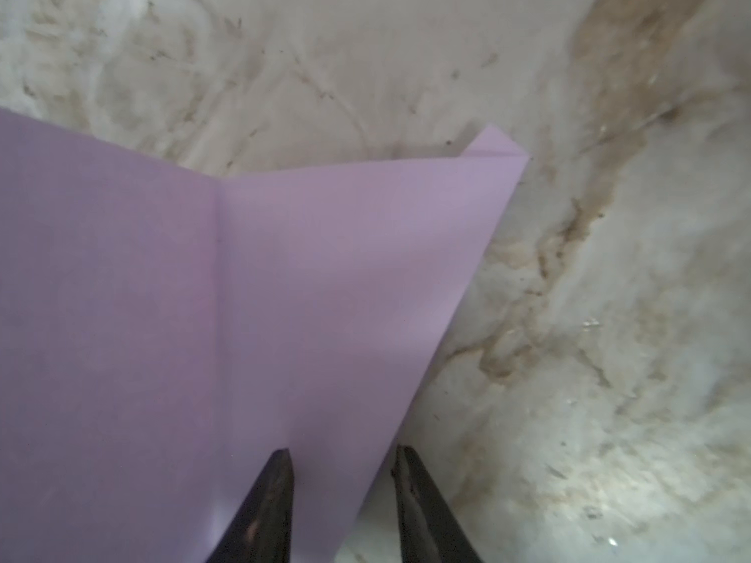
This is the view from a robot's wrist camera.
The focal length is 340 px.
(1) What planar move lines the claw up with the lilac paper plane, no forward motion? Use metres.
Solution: 0.030 m left; 0.032 m up.
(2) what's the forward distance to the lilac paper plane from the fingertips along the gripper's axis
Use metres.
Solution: 0.026 m.
